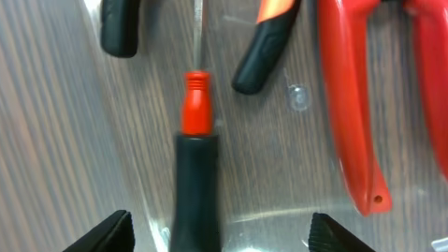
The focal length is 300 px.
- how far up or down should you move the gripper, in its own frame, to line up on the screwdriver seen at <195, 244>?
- 25 mm down.
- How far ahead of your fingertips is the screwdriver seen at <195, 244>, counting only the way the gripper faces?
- 16 mm.
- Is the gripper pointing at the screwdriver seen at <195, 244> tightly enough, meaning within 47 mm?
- Yes.
